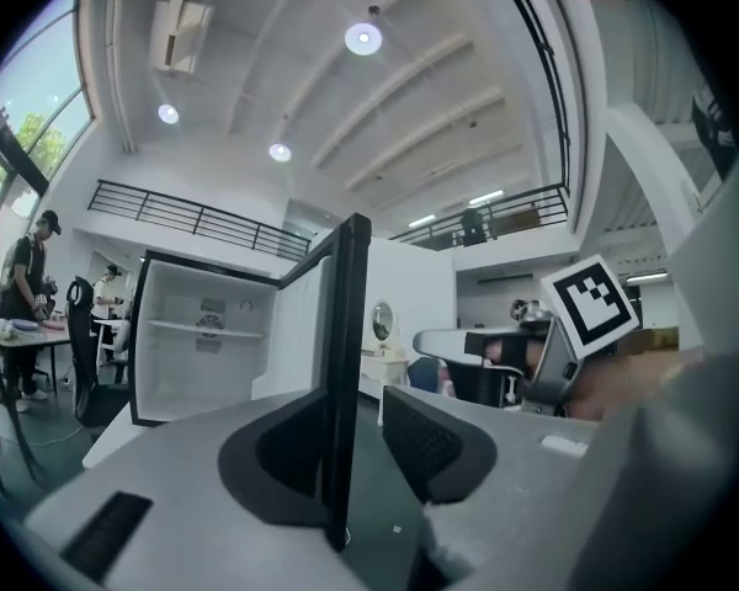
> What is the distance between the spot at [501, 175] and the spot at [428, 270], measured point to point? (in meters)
5.656 meters
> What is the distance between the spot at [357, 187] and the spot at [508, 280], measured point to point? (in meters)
5.848 meters
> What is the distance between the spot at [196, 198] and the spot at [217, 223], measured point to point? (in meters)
0.892 meters
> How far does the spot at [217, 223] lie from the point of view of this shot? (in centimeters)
368.4 centimeters
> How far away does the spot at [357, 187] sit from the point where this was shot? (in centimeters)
642.4 centimeters
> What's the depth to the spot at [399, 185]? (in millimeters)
6115 millimeters
